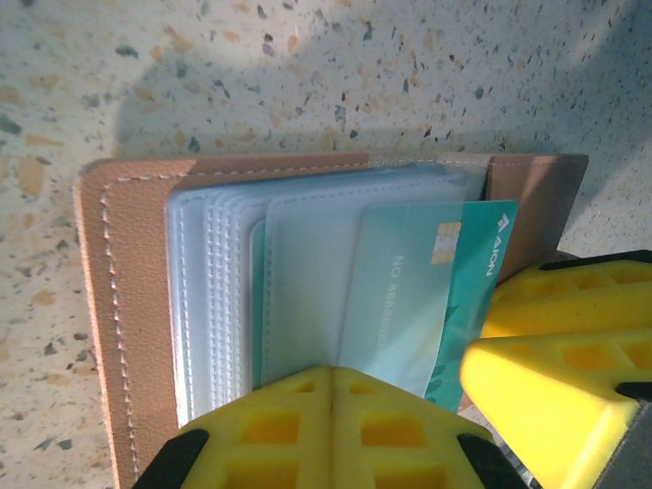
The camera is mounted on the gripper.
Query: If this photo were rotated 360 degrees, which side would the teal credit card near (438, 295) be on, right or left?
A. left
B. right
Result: B
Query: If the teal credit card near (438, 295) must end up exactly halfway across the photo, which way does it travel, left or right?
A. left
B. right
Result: A
